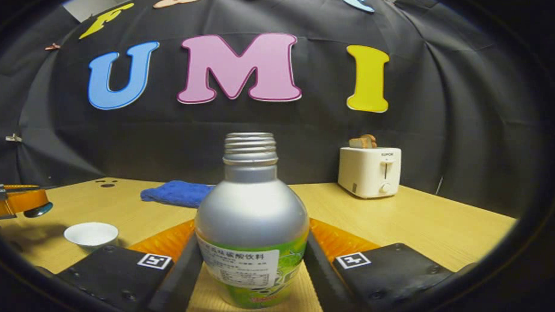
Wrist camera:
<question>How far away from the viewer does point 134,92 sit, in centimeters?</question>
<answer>Roughly 45.7 cm.</answer>
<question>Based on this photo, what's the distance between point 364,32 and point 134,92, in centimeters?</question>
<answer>Roughly 84.8 cm.</answer>
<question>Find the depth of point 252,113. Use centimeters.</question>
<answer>Roughly 55.4 cm.</answer>
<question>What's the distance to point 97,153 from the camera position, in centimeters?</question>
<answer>Roughly 45.8 cm.</answer>
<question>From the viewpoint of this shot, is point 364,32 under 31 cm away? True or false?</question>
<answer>False.</answer>
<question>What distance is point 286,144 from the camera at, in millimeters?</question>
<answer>Roughly 600 mm.</answer>
